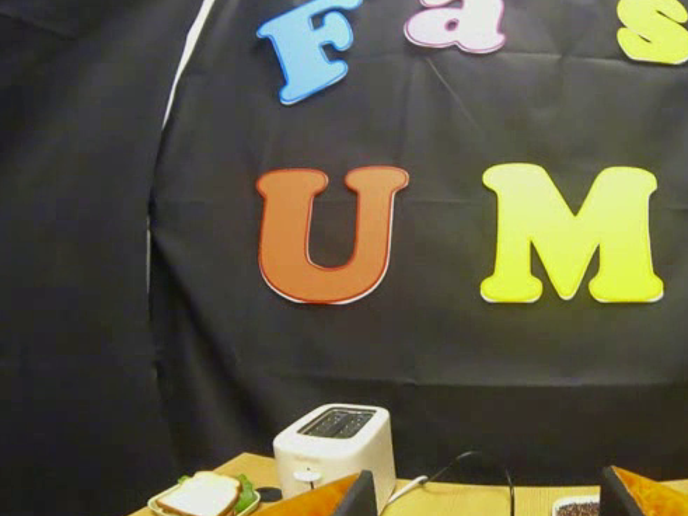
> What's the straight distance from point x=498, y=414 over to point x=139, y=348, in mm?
about 724 millimeters
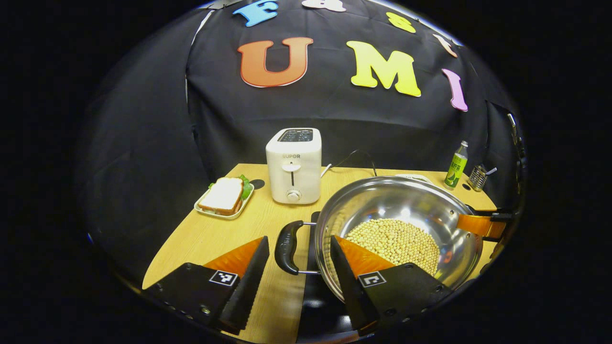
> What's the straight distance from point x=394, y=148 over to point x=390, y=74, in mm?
about 378 millimeters
